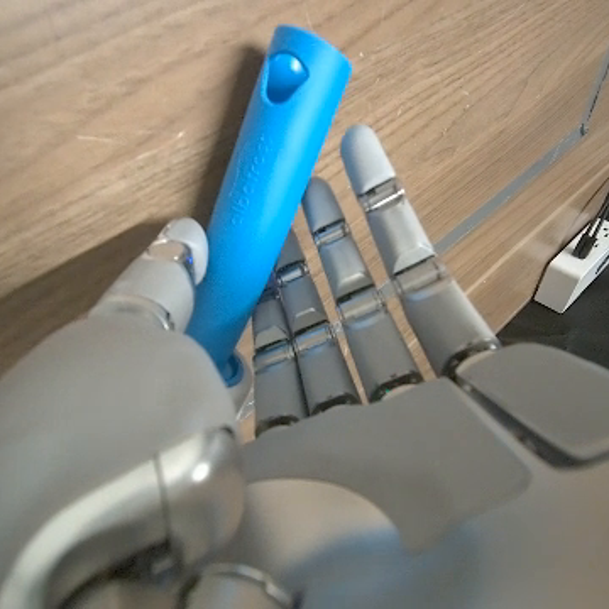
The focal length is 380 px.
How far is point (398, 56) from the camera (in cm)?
18.5
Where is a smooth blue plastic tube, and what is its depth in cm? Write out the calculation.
Position in the image: (303, 76)
Edge pixels: (220, 189), (293, 216)
Size in pixels = √((293 - 220)² + (216 - 189)²) = 78 px
Actual size ≈ 2.6 cm
Depth = focal length · actual size / size in pixels = 380 · 2.6 / 78 = 12.7 cm
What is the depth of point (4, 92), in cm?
10.3
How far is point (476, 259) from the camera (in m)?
0.374
